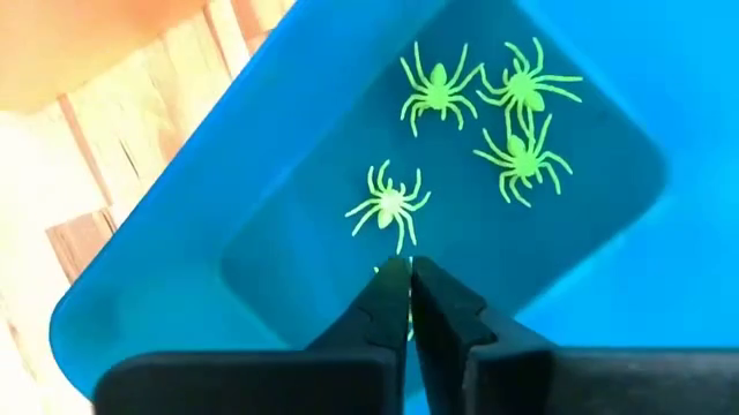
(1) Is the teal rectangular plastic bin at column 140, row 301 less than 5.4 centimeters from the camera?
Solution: no
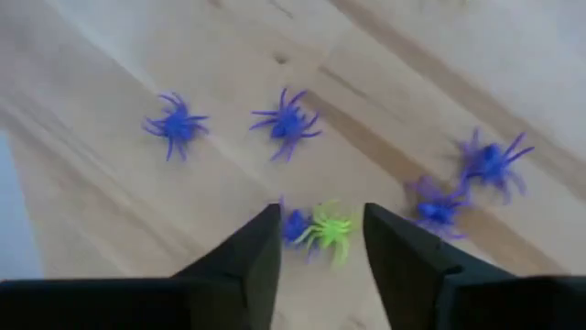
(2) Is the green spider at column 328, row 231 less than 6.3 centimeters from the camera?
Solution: no
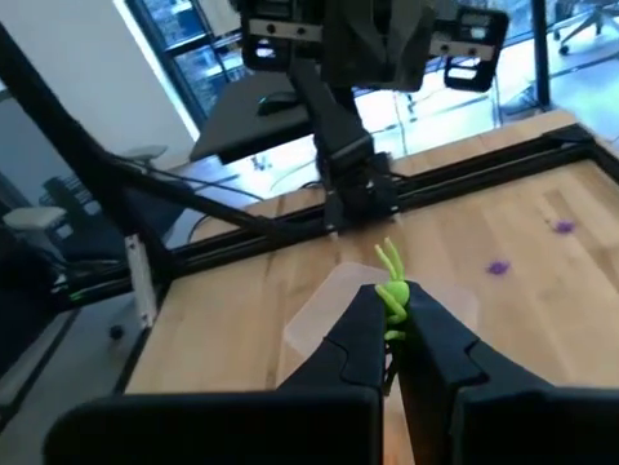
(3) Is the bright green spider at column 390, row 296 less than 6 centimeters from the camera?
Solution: no
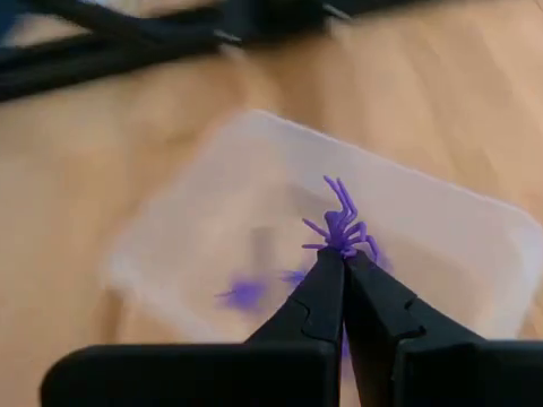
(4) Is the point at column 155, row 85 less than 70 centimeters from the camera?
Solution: yes
